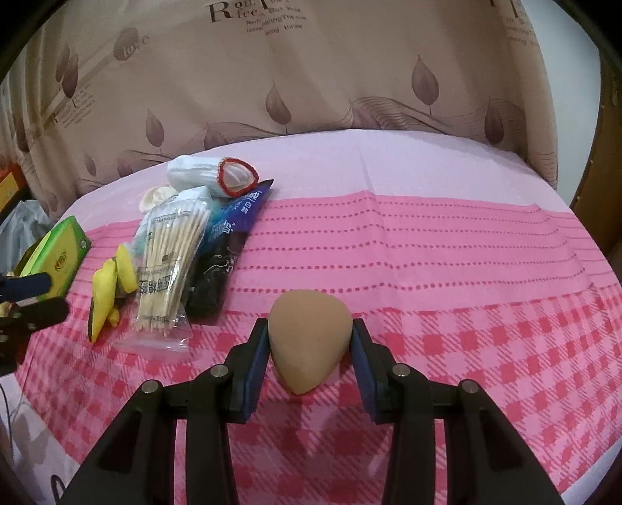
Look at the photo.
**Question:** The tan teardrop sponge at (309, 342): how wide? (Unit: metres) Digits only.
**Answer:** 0.036

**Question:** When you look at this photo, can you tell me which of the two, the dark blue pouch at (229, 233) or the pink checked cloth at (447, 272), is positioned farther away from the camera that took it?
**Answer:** dark blue pouch

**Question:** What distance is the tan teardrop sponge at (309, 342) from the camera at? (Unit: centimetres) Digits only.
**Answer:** 9.8

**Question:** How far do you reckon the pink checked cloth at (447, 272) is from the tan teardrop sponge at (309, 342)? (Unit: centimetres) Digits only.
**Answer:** 11.7

